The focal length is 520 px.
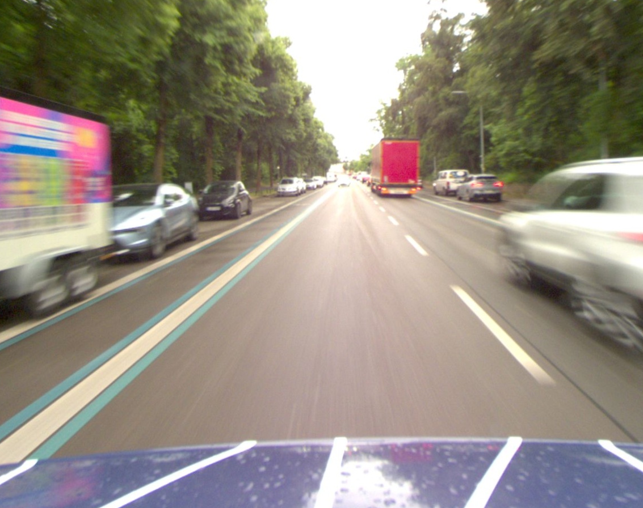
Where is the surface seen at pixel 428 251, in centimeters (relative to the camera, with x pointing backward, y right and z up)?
(-1085, 226, 8)

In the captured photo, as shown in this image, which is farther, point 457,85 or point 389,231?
point 457,85

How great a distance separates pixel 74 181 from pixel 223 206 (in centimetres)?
1260

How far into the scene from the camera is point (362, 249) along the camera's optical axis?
11.5 metres

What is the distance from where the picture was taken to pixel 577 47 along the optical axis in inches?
695

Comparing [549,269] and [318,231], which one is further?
[318,231]

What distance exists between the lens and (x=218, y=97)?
2577 cm

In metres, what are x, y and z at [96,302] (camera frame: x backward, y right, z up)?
(-7.62, -3.17, -0.65)

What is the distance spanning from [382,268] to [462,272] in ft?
4.57

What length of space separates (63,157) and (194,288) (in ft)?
8.79

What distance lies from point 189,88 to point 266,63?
1775 centimetres

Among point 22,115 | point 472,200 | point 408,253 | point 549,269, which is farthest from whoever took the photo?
point 472,200

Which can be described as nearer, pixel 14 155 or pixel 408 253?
pixel 14 155

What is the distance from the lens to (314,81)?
135 feet

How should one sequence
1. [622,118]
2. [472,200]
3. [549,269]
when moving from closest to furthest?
[549,269]
[622,118]
[472,200]

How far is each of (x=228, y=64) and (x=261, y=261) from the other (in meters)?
12.0

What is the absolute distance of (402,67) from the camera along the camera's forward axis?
2892 inches

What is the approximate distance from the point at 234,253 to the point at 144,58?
6865 mm

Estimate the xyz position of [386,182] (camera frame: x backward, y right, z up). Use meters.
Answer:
(-33.04, 4.29, 4.66)

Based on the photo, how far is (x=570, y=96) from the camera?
21.2 m

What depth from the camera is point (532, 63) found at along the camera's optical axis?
2208 centimetres

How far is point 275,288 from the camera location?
797cm

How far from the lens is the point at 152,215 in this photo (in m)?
10.6
